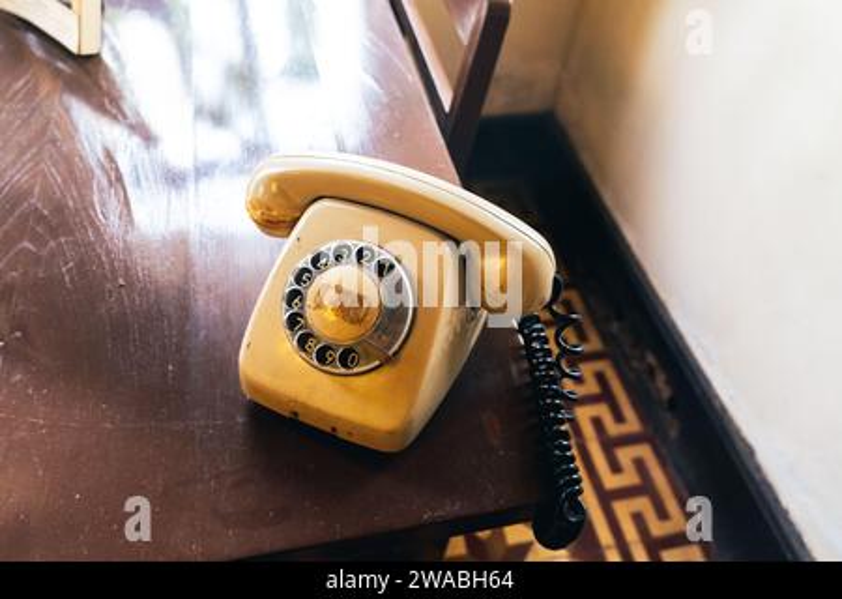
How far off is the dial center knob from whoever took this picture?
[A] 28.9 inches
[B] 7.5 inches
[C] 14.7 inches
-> A
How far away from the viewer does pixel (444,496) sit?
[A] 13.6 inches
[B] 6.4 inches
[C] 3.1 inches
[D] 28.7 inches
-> D
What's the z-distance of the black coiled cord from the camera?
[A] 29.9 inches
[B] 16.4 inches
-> A
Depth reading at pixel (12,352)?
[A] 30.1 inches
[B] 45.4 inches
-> A
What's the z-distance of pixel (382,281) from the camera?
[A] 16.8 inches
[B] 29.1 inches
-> B
